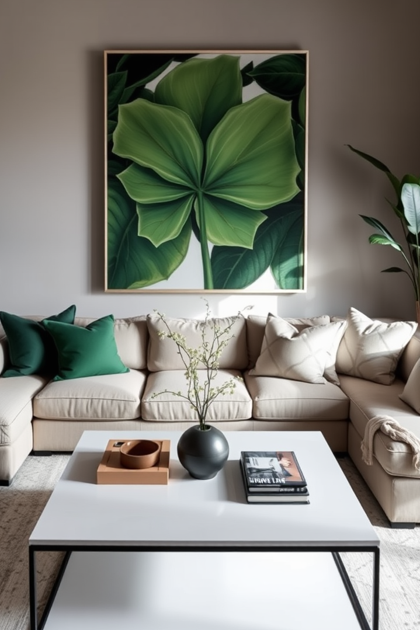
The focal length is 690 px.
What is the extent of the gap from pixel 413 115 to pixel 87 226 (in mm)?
2310

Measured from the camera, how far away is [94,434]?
319 centimetres

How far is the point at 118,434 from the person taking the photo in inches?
125

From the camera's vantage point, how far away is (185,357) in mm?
4272

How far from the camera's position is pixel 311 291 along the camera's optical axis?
471 cm

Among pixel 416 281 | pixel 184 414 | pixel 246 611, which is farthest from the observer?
pixel 416 281

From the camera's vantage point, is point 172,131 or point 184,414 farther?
point 172,131

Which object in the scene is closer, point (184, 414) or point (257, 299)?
point (184, 414)

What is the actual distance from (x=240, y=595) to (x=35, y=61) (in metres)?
3.58

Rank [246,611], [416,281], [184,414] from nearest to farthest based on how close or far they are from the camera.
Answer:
[246,611]
[184,414]
[416,281]

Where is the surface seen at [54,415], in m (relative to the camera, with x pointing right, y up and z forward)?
(-0.85, -0.55, 3.81)

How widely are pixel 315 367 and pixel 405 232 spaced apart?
4.09ft

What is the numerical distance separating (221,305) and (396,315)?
120cm

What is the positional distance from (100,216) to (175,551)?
288 cm

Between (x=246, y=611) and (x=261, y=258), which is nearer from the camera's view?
(x=246, y=611)

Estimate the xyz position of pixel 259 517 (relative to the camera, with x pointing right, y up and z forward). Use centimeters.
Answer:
(17, -68, 239)

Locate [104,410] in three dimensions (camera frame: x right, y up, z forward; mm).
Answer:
(-574, -521, 3806)

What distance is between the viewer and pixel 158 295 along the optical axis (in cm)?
471

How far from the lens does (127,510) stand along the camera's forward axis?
243cm

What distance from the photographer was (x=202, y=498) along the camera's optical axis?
254cm

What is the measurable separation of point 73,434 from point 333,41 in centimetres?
300

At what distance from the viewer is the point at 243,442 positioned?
311cm

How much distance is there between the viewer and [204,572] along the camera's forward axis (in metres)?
2.62
